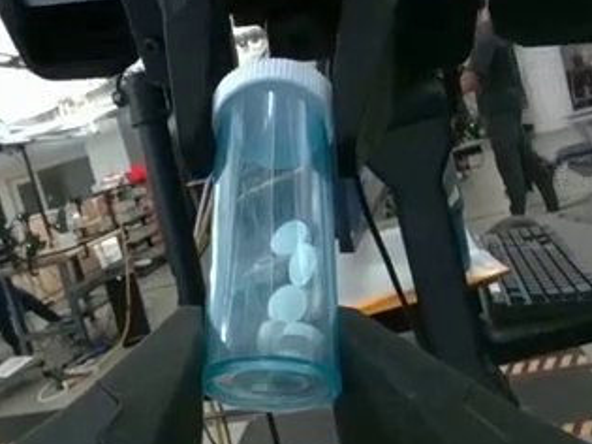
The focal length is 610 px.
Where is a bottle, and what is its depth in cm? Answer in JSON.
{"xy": [271, 373], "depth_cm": 9.0}
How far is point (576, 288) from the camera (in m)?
0.81
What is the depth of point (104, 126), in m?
5.15
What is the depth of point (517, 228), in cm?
115.9
